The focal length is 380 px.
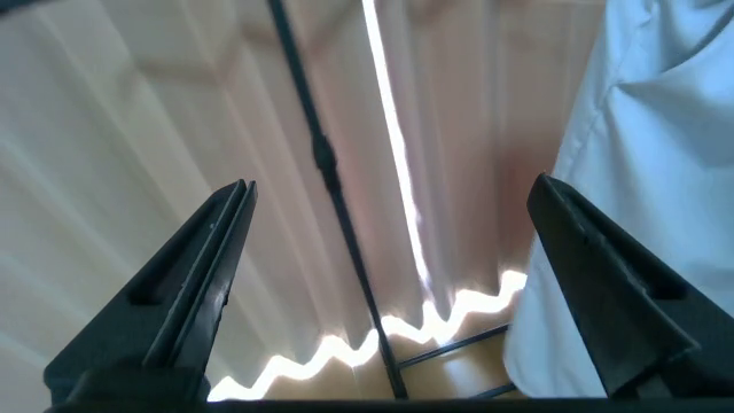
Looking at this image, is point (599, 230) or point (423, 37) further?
point (423, 37)

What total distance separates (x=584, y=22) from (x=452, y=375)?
924mm

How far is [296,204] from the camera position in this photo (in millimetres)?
798

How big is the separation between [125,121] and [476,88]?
658mm

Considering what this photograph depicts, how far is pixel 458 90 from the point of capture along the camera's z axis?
0.747m

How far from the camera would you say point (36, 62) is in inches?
22.18

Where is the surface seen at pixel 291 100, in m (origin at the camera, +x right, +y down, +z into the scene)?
(-0.127, -0.187, 0.674)

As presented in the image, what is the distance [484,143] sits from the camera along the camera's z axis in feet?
2.769

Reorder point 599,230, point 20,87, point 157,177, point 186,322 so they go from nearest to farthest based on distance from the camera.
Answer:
point 186,322, point 599,230, point 20,87, point 157,177

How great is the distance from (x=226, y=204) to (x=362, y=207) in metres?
0.763

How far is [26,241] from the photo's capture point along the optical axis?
0.739 meters

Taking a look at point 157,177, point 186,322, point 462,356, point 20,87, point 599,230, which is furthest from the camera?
point 462,356

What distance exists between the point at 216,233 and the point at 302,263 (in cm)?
85.4

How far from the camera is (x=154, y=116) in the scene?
2.032 feet

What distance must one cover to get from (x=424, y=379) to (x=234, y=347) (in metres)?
0.553

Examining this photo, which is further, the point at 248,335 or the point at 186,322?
the point at 248,335

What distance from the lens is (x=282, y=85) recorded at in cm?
65.2

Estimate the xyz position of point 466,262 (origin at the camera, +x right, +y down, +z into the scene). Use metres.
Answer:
(0.294, 0.164, 1.062)

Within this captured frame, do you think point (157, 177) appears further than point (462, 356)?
No

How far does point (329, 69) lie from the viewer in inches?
26.92

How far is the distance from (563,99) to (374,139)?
44.4 cm

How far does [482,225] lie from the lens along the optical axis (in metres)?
0.996

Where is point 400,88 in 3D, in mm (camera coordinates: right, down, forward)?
(70, -212, 686)
